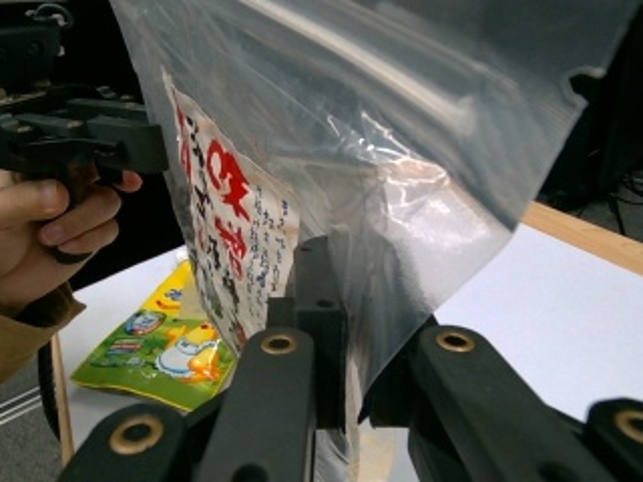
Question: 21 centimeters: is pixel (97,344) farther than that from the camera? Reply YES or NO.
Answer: YES

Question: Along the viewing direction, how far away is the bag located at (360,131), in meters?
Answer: 0.086 meters

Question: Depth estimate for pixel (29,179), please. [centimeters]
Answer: 24.0 centimeters

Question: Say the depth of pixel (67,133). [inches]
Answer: 8.1 inches

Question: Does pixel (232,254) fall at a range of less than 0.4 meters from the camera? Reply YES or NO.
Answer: YES

